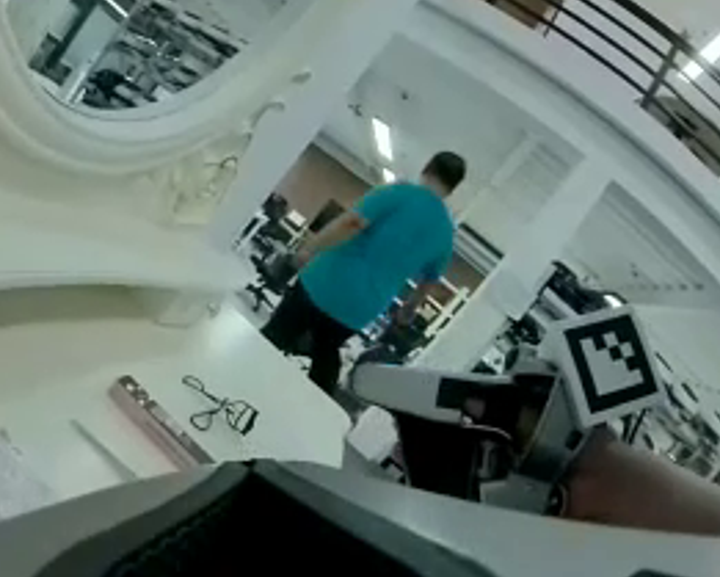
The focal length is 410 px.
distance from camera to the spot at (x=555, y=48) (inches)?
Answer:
100.1
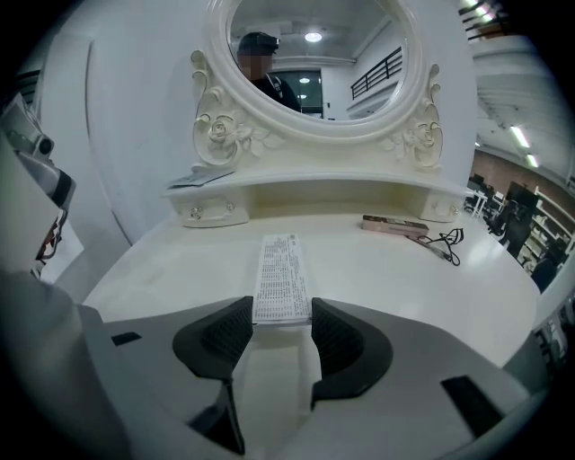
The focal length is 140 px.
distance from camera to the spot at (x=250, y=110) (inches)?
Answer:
9.0
